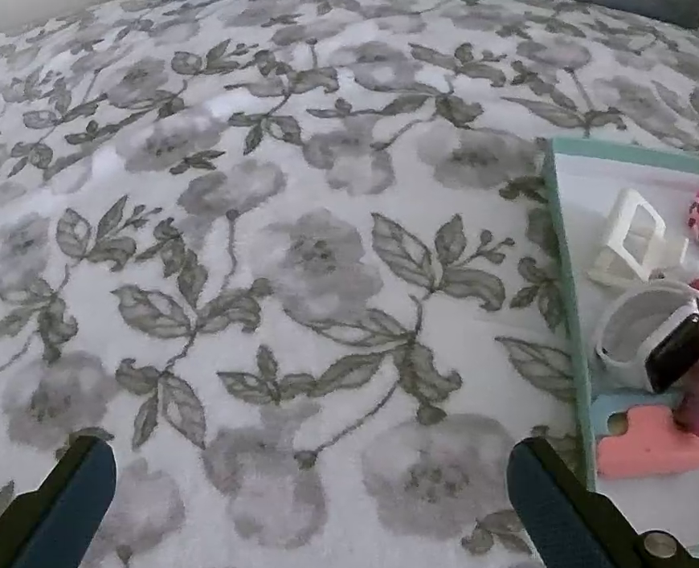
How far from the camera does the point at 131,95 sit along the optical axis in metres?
0.370

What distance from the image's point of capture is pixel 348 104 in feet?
1.100

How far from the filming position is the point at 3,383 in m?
0.238

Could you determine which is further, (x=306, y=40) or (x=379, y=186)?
(x=306, y=40)

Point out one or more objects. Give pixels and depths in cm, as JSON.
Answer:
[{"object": "floral cloth", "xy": [150, 274], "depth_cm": 27.2}, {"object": "teal-rimmed white tray", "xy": [566, 266], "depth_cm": 23.7}]

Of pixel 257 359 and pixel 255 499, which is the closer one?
pixel 255 499

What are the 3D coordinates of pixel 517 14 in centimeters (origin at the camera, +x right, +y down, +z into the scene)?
(16.4, -25.7, 40.2)

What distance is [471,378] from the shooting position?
0.232 m

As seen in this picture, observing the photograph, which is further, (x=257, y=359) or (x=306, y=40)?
(x=306, y=40)

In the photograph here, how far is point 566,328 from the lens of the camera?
24.2 centimetres

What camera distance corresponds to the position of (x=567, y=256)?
0.230m

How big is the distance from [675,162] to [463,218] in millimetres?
158

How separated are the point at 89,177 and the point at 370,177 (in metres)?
0.201

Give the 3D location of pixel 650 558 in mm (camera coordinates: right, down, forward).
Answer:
(53, 46, 63)

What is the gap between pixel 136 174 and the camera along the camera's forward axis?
1.032 ft

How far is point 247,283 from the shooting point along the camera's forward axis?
265mm

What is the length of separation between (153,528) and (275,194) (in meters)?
0.202

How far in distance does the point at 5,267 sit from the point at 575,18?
542mm
